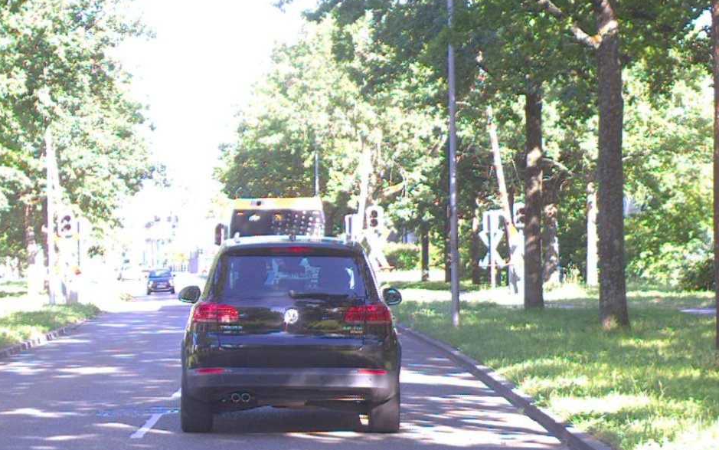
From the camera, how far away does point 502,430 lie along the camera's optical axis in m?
22.2

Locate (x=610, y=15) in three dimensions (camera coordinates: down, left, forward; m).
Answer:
(-3.23, -3.92, 40.93)

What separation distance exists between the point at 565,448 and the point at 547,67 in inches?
982

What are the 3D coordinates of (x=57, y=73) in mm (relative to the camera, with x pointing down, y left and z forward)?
(-3358, 6762, 58897)

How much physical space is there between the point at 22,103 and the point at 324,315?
35101 mm

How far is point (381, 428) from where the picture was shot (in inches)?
881

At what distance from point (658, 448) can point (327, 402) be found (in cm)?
385

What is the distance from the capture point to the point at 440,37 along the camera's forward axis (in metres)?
49.9

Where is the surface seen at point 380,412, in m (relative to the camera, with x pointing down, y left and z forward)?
(1.51, -0.17, 21.25)

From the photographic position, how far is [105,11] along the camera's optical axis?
56248mm

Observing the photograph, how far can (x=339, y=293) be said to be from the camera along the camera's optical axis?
20.9m

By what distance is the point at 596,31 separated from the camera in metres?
40.7

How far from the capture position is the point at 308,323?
68.2ft

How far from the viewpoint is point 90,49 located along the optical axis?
55.7 meters

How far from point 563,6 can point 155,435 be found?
21.4 m

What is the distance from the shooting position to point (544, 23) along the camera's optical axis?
40643 mm
